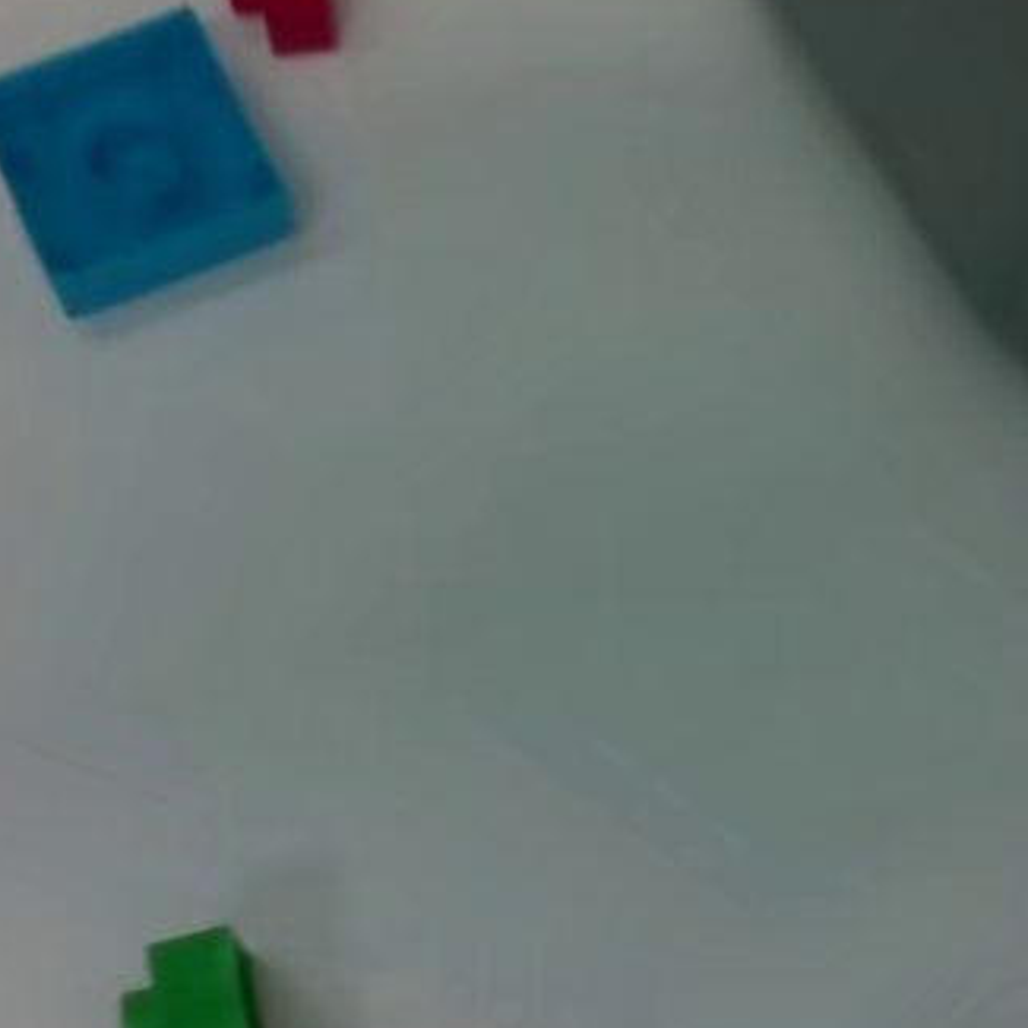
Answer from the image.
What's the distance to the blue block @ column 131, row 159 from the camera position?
The blue block @ column 131, row 159 sits about 24.9 centimeters away.
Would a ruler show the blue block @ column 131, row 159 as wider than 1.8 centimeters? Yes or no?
Yes.
